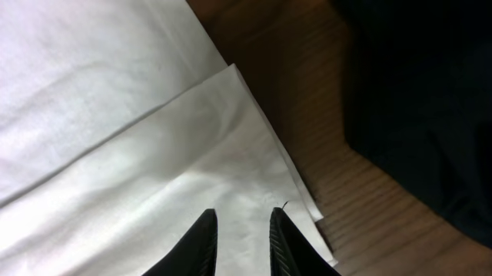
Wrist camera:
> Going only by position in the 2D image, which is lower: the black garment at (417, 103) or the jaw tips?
The jaw tips
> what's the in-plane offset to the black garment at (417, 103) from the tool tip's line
3.0in right, 1.6in up
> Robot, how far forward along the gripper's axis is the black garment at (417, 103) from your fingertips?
1.3in
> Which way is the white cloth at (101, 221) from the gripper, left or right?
Left
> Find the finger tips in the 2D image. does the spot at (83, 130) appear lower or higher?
Higher
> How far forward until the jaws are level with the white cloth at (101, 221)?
1.5in
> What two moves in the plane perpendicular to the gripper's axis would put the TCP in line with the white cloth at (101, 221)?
3.3in left, 1.4in down
